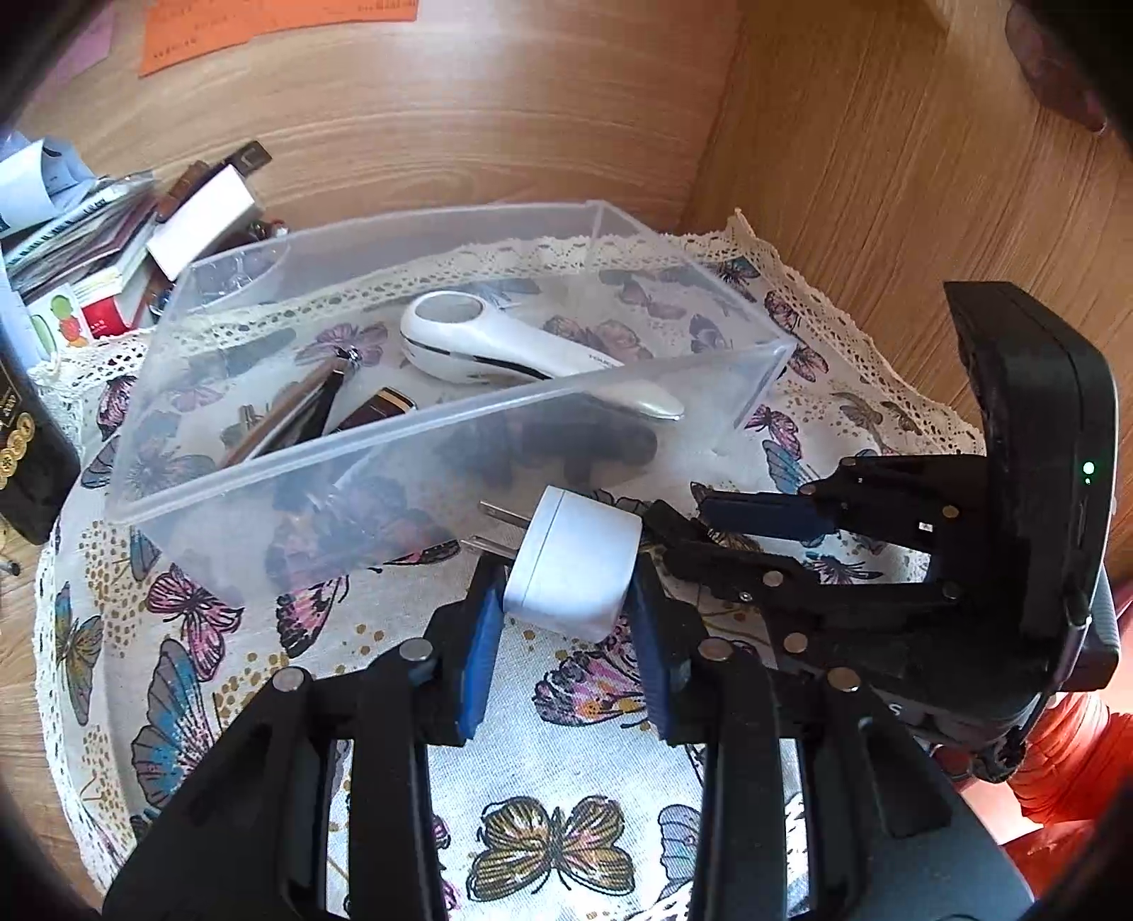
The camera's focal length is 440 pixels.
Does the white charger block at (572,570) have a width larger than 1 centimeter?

Yes

